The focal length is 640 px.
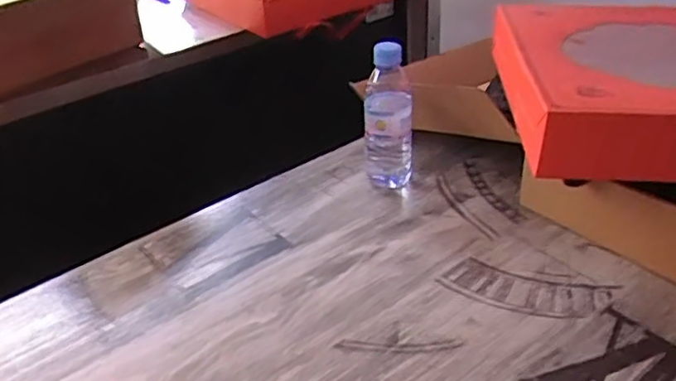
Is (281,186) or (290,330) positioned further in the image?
(281,186)

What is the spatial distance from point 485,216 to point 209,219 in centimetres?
33.5

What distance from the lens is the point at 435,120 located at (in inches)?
32.57

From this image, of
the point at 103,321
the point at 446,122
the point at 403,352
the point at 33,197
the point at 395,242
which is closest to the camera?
the point at 403,352

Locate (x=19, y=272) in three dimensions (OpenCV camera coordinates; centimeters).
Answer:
(-63.9, 16.4, 128.9)

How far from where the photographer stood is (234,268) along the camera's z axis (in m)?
0.713

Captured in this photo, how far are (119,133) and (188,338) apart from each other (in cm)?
68.0

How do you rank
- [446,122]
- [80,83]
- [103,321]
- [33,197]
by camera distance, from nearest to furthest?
[103,321] → [446,122] → [80,83] → [33,197]

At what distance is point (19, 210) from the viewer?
125.6 centimetres

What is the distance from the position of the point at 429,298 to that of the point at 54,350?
373 millimetres

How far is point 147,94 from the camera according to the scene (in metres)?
1.128

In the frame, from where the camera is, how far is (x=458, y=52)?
98.7cm

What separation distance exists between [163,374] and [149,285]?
0.131 m

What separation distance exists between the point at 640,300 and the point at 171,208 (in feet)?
3.136

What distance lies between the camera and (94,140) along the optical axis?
120.4cm

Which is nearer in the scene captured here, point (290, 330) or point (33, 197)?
point (290, 330)

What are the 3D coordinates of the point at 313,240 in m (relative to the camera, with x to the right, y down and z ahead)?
(-0.028, 0.058, 0.741)

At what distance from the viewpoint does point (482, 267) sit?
26.87 inches

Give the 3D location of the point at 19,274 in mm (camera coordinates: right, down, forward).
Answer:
(-639, 169, 1288)

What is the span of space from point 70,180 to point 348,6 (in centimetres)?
63.2

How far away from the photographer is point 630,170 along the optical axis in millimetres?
606

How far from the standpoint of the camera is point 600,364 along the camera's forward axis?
57.1 cm

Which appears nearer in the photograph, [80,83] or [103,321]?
[103,321]
